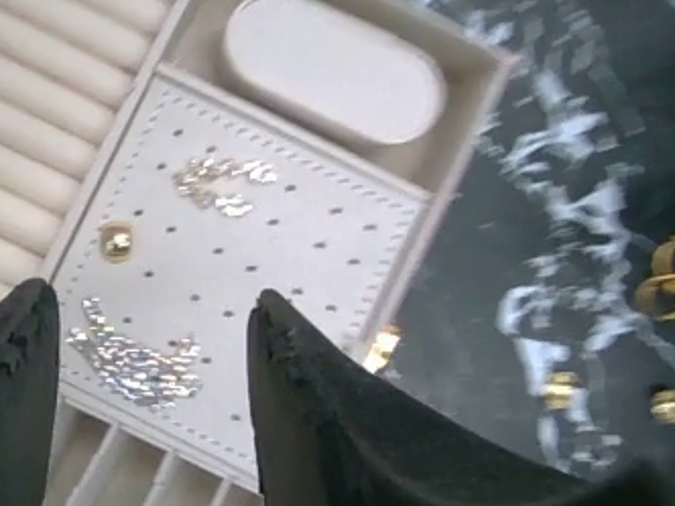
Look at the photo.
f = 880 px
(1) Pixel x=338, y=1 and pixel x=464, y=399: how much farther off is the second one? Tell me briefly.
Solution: The depth gap between pixel x=338, y=1 and the farther pixel x=464, y=399 is 10.3 cm.
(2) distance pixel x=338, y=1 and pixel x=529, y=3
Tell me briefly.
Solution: Taking depth into account, pixel x=338, y=1 and pixel x=529, y=3 are 12.8 cm apart.
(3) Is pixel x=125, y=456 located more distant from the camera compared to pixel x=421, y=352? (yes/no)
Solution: No.
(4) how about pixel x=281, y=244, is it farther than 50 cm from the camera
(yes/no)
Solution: No.
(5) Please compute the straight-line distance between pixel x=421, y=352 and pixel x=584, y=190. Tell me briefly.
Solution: The distance separating pixel x=421, y=352 and pixel x=584, y=190 is roughly 9.5 cm.
